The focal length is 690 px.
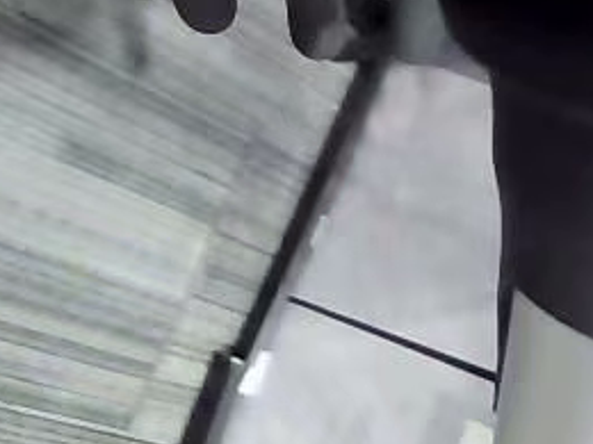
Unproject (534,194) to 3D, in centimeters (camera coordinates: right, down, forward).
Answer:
(2.0, -0.2, 5.7)

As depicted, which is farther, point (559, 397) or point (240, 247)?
point (240, 247)

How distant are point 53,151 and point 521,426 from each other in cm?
62.3

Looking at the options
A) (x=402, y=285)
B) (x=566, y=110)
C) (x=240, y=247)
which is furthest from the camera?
(x=240, y=247)

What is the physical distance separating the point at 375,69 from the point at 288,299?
25.4 cm

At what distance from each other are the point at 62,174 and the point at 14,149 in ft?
0.14

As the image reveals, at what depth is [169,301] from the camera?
70.7 cm

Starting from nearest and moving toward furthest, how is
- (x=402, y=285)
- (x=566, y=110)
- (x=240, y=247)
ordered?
1. (x=566, y=110)
2. (x=402, y=285)
3. (x=240, y=247)

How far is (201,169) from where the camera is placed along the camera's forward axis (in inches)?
27.54

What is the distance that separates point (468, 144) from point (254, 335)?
1.005 feet

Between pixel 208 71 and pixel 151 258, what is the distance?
0.606ft

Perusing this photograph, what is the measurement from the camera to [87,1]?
62.9 cm

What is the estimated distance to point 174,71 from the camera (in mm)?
673

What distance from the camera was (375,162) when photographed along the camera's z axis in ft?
2.17

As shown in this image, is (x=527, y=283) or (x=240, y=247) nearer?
(x=527, y=283)

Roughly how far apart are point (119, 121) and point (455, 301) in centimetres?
34.9

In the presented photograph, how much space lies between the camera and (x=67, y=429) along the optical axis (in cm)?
68.6

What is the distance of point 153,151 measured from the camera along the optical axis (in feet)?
2.22

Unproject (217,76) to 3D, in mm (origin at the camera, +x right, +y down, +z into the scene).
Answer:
(-76, -145, 691)

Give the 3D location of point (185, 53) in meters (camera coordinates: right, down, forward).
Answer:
(-0.103, -0.162, 0.674)

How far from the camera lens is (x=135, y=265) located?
687 millimetres

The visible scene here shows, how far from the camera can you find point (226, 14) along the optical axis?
177mm
